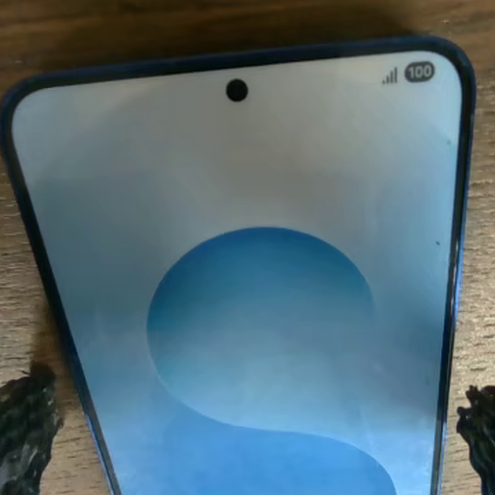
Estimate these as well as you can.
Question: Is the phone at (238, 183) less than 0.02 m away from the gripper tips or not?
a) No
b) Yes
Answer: a

